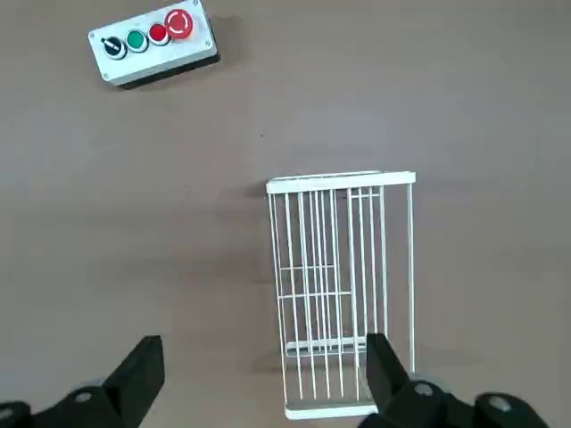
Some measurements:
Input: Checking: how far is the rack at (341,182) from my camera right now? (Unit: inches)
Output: It's 16.3 inches away.
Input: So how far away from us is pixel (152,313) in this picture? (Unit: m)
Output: I'd estimate 0.618 metres.
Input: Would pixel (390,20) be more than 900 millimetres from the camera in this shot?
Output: no
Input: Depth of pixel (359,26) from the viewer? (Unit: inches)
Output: About 21.6 inches from the camera.
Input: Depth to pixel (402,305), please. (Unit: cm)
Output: Its depth is about 61.5 centimetres.
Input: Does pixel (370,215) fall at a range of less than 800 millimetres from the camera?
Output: yes
